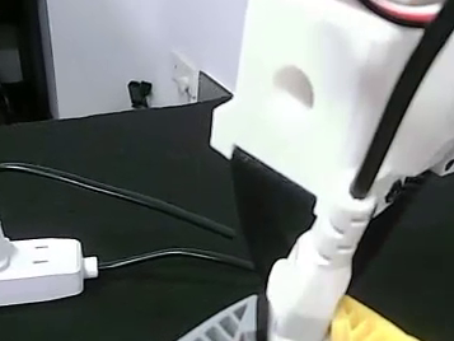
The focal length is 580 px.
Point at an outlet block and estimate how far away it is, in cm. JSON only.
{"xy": [23, 270], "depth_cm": 28.3}
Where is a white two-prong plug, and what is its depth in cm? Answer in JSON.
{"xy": [303, 290], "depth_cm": 12.0}
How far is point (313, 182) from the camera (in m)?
0.12
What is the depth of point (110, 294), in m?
0.30
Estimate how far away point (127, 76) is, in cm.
153.5
